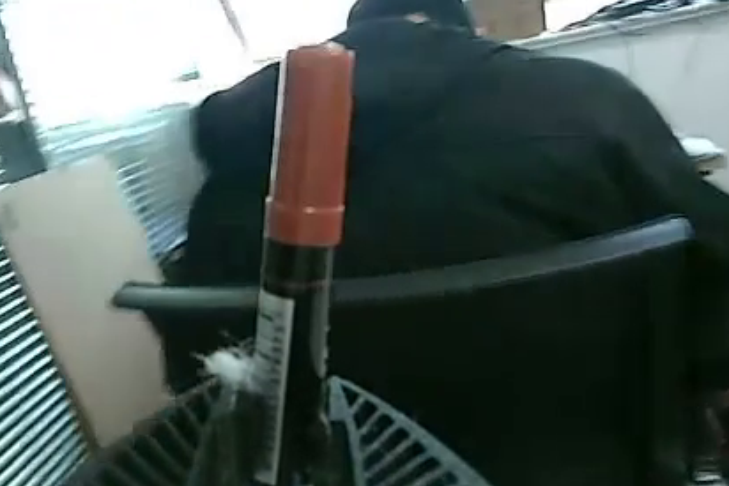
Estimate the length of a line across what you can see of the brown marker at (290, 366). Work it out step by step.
True size: about 1.1 cm
Opposite edges: (257, 364), (324, 369)
Size in the image = sqrt((324 - 257)^2 + (369 - 364)^2) = 67 px
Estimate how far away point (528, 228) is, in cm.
71.4
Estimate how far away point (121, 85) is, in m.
1.650
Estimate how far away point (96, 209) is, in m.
1.355
